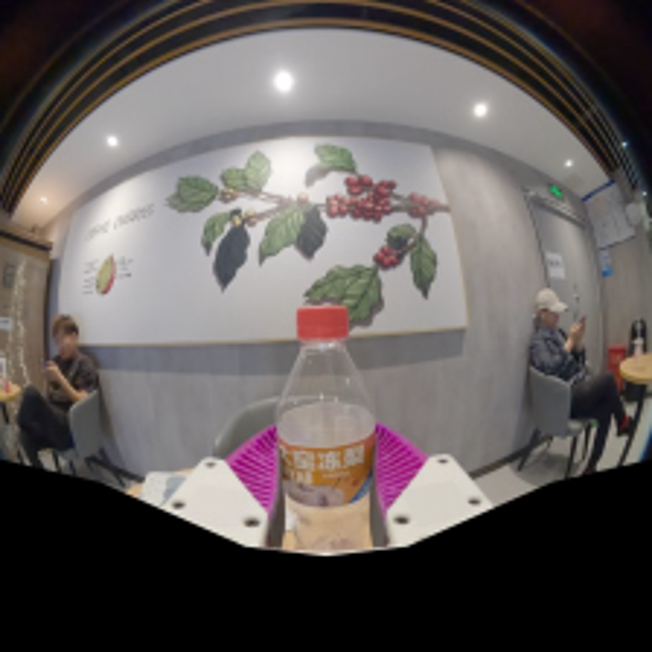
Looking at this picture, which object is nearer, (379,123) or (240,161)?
(240,161)

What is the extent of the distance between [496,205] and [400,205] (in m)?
0.823

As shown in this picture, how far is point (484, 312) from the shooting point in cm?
132.0

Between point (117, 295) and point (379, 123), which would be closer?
point (117, 295)

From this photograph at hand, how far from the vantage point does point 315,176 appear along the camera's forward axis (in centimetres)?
127.2

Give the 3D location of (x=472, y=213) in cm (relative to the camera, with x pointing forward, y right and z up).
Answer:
(134.5, 95.9, 72.4)

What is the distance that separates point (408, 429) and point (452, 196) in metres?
1.453

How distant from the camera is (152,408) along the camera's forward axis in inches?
48.76

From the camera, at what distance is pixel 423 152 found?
1313 mm

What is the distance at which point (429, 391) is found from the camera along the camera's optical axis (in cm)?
128.9

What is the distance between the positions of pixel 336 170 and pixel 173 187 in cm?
105.0

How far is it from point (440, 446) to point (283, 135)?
2.205 m

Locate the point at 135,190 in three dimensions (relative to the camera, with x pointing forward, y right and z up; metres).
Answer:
(1.235, -1.390, 0.976)

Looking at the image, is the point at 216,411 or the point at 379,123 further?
the point at 379,123

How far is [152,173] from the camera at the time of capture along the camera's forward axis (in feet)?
4.082

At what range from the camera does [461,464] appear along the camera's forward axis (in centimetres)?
129.1

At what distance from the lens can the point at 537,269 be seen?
1.357m

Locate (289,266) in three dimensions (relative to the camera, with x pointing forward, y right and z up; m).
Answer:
(1.246, -0.183, 0.293)

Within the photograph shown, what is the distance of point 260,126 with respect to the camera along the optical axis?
51.85 inches

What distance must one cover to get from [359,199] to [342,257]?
365 millimetres

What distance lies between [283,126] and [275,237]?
35.67 inches
